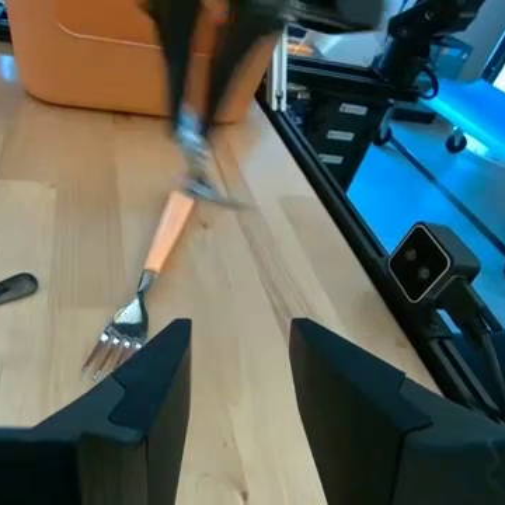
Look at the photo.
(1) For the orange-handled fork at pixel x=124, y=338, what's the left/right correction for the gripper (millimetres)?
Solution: 52 left
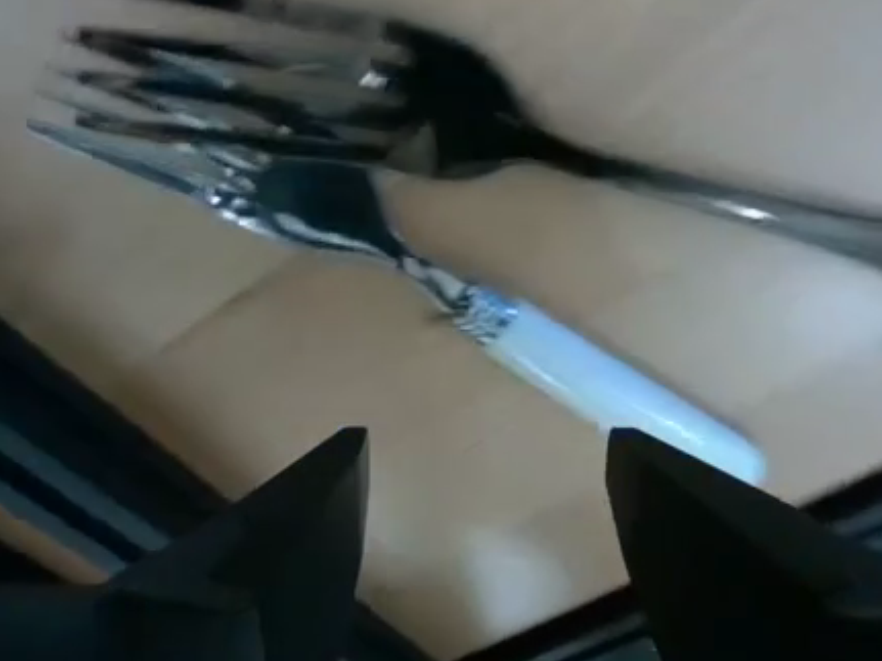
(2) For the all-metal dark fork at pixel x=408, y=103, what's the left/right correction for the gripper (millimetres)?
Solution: 13 left
